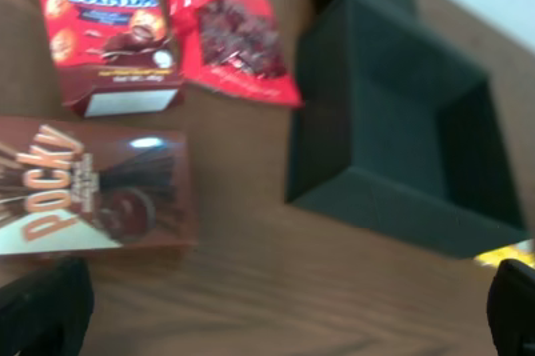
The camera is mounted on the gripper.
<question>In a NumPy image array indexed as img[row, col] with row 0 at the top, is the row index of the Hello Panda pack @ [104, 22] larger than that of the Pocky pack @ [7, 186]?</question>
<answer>no</answer>
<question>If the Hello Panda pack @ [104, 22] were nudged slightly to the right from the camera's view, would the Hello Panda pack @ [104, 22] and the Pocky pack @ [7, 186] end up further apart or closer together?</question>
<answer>further apart</answer>
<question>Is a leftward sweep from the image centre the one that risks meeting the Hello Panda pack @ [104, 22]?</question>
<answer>yes</answer>
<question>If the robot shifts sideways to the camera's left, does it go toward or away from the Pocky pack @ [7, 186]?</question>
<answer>toward</answer>
